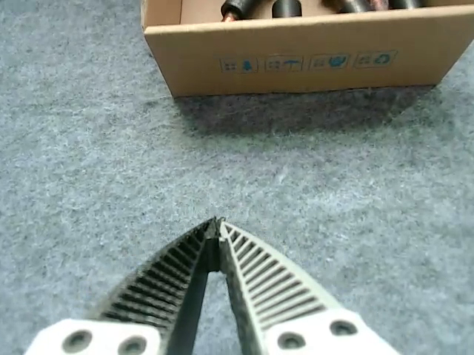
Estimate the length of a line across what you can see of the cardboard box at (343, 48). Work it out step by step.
True size ≈ 14.3 cm
Opposite edges: (150, 48), (465, 48)
Apparent size = 465 - 150 = 315 px
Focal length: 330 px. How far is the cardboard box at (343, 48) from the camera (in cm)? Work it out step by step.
Depth = focal length × true size / apparent size = 330 × 14.3 / 315 = 15.0 cm
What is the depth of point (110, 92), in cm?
20.3
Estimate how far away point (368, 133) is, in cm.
17.6
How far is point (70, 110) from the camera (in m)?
0.20
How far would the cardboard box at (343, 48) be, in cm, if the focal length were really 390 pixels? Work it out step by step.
Depth = focal length × true size / apparent size = 390 × 14.3 / 315 = 17.7 cm
